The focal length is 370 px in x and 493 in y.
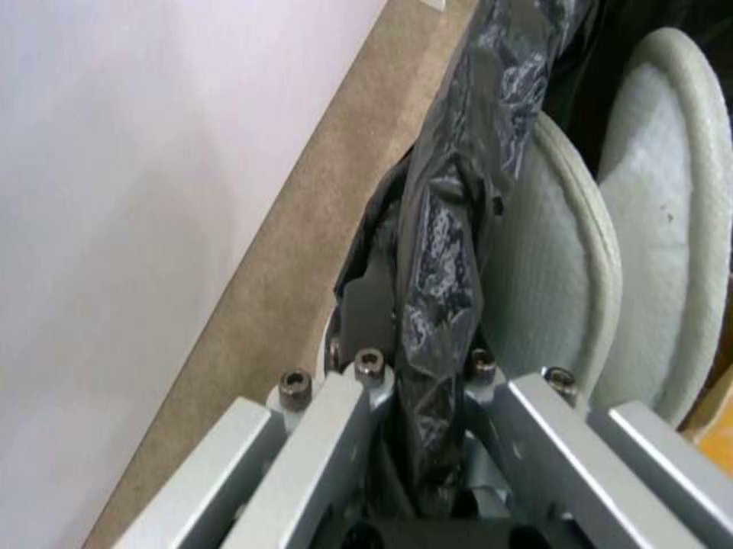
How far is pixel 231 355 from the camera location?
534 millimetres

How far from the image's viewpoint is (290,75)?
543 millimetres

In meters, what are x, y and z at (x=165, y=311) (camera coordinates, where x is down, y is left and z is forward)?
(0.033, 0.232, 0.435)

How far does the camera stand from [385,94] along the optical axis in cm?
80.7

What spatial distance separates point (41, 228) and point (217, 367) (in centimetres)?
29.9

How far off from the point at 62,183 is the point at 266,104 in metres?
0.286

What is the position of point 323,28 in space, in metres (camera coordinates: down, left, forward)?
(-0.297, 0.068, 0.606)

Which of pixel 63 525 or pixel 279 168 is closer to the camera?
pixel 63 525

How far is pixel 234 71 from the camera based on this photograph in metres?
0.406

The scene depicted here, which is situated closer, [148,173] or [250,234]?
[148,173]

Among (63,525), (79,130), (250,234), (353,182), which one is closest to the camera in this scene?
(79,130)

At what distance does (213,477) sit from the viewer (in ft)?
0.243

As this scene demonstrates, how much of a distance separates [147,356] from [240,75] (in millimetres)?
262

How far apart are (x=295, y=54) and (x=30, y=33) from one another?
371 millimetres

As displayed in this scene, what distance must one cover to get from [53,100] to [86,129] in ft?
0.100

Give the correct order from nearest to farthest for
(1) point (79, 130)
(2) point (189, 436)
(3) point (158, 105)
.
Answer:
1. (1) point (79, 130)
2. (3) point (158, 105)
3. (2) point (189, 436)

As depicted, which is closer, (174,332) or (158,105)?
(158,105)

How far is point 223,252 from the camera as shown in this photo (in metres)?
0.522

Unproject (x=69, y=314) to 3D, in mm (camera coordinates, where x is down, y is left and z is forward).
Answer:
(25, 240, 304)

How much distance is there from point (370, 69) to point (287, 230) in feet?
1.238

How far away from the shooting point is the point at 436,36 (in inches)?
36.76

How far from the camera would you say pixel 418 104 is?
0.815 meters

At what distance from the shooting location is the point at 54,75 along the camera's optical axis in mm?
221
